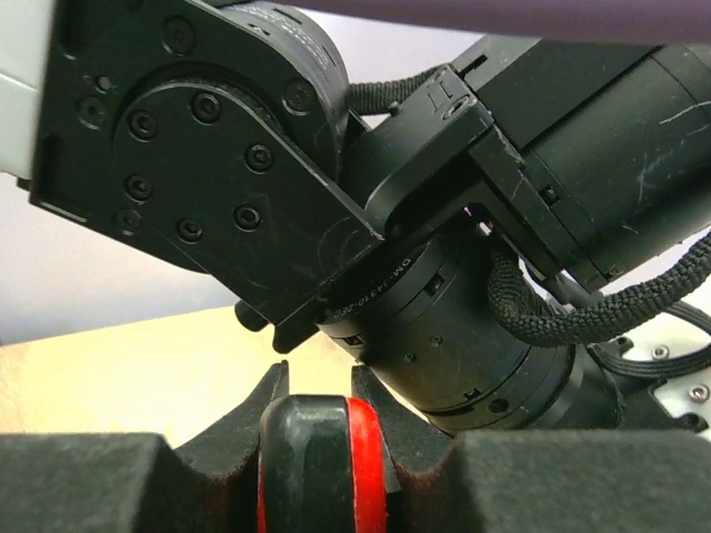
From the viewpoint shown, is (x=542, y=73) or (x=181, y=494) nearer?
(x=181, y=494)

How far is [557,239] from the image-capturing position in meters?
0.113

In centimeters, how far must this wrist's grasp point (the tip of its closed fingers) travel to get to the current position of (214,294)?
53.0

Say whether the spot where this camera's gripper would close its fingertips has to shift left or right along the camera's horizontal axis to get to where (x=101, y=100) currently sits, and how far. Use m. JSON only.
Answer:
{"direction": "left", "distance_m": 0.041}

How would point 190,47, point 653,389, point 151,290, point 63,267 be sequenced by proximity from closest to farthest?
1. point 190,47
2. point 653,389
3. point 63,267
4. point 151,290

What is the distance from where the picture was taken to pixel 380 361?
0.453ft

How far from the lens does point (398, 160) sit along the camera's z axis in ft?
0.354

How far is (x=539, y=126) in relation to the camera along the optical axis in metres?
0.107

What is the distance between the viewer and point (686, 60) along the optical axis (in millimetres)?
100

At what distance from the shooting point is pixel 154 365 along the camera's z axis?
0.519 meters

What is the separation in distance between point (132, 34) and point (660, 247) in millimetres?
123

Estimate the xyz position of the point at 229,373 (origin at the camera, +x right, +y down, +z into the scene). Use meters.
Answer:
(-0.140, 0.119, 0.526)

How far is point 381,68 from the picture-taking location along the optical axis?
589 mm

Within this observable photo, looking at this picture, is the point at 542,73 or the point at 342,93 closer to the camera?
the point at 542,73

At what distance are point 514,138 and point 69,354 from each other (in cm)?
55.2

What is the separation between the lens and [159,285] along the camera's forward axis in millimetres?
608

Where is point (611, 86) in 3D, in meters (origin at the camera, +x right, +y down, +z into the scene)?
(0.054, -0.038, 0.105)

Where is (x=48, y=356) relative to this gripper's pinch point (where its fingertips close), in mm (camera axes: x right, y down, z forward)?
(-328, 71, 360)

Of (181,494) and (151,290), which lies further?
(151,290)

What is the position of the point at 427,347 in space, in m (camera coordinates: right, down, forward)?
(0.019, 0.022, 0.132)

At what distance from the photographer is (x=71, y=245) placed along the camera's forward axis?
0.528 meters

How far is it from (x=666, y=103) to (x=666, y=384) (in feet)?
0.340

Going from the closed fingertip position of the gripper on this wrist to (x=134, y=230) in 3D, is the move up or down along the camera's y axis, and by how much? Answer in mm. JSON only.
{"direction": "up", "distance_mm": 37}

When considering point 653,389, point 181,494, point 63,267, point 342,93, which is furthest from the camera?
point 63,267

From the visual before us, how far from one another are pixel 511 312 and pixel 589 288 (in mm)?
19

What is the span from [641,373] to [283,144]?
144 mm

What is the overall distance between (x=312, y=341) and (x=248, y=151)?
1.634 ft
